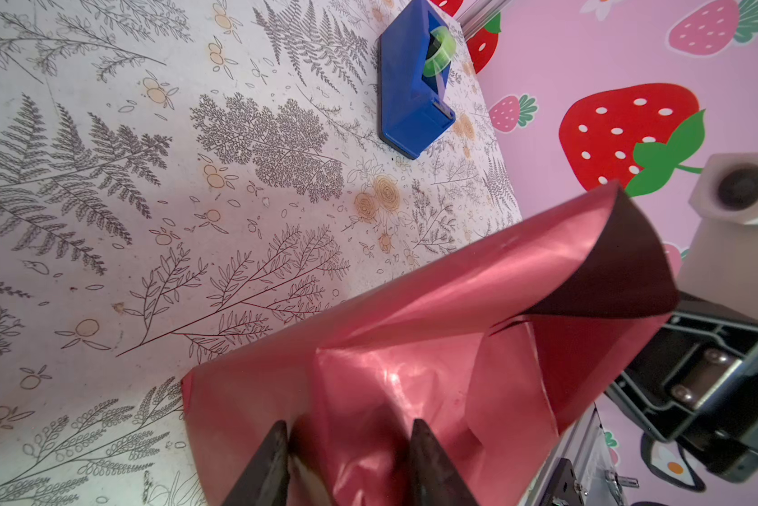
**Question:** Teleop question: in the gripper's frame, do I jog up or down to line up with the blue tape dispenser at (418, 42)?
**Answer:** Up.

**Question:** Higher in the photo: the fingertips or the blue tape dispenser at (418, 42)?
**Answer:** The blue tape dispenser at (418, 42).

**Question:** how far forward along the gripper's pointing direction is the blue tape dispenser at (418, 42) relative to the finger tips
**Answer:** 13.0 inches.

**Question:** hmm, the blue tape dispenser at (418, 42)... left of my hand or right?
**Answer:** Right.

